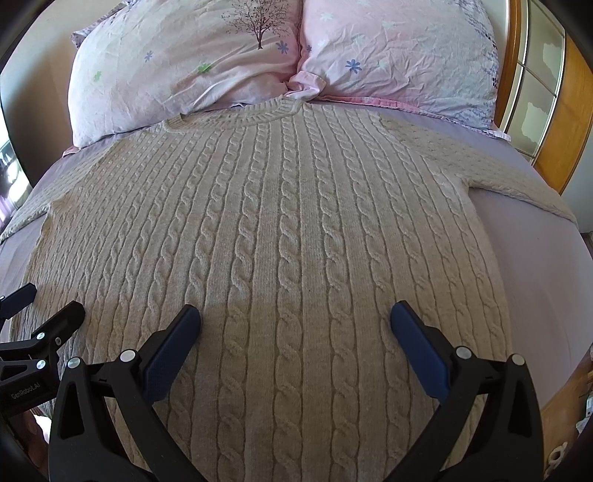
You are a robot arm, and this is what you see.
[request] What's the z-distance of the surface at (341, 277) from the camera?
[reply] 13.1 cm
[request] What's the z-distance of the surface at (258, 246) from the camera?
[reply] 14.6 cm
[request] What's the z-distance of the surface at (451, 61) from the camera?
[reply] 26.6 cm
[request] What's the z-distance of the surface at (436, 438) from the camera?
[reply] 4.0 cm
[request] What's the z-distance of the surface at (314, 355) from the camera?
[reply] 10.8 cm
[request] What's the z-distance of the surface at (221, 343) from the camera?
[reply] 11.2 cm
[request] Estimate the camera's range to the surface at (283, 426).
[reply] 9.0 cm
